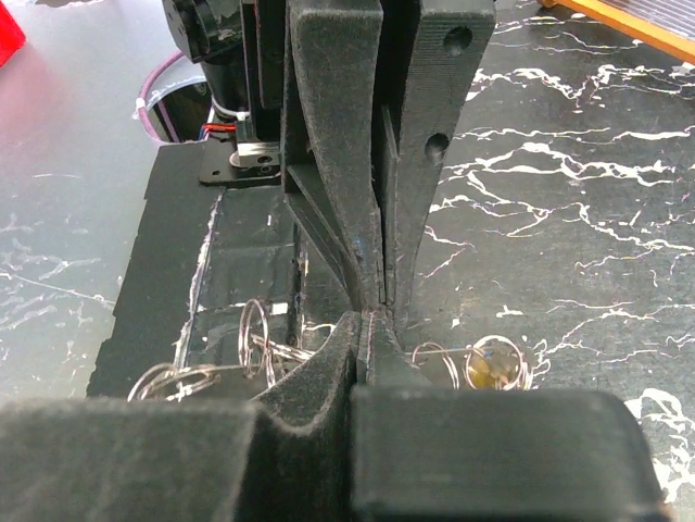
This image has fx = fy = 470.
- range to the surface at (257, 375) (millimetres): 290
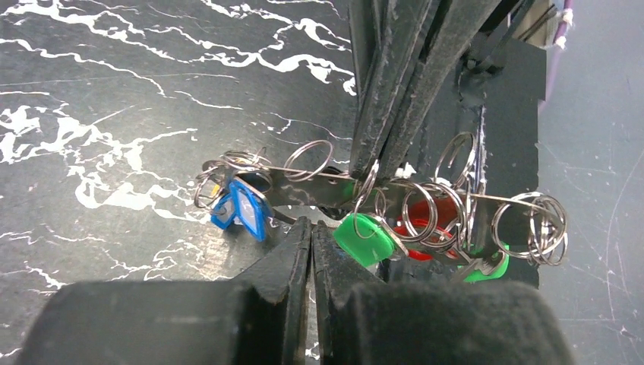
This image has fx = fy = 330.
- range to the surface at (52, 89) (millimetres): 241
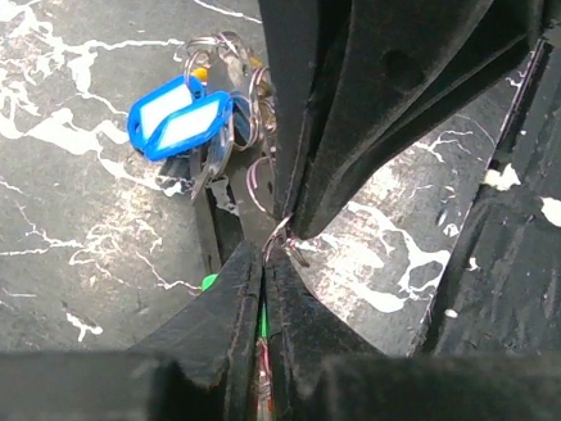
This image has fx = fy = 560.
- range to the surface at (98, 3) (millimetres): 254
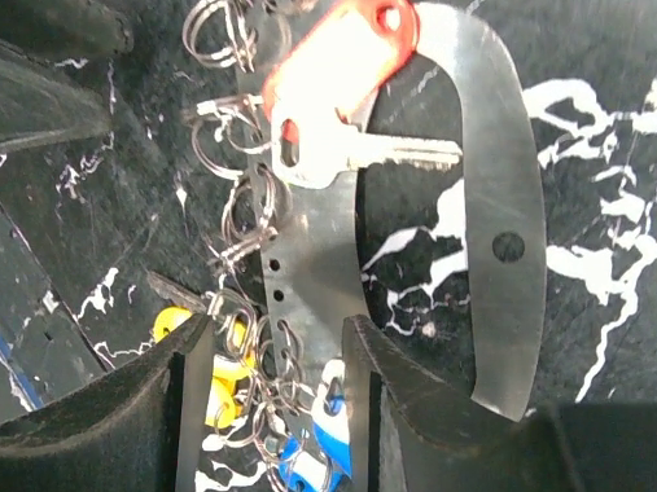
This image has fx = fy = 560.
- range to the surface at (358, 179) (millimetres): 163
